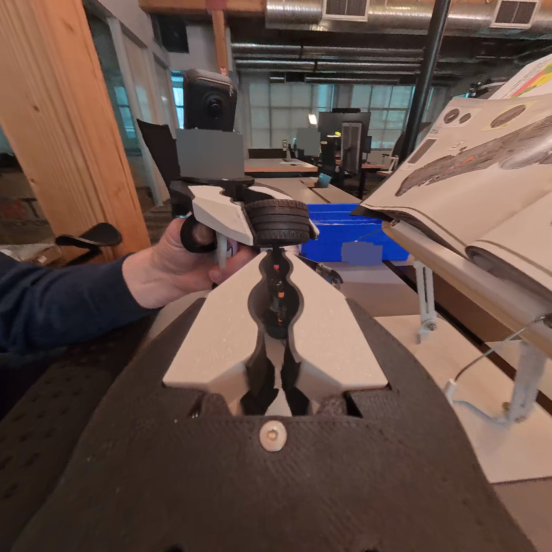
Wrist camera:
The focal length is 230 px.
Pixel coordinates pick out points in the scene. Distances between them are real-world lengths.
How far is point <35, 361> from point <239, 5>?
Around 5.625 meters.
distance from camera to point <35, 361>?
Close to 0.331 meters.
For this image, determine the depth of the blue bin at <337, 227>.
Around 0.536 meters.
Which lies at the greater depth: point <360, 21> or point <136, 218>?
Point <360, 21> is further away.
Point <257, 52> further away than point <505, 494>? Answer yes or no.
yes
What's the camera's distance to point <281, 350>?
It's 0.345 meters away.
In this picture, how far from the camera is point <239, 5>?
It's about 3.731 meters away.
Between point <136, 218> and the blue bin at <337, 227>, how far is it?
My estimate is 0.632 meters.
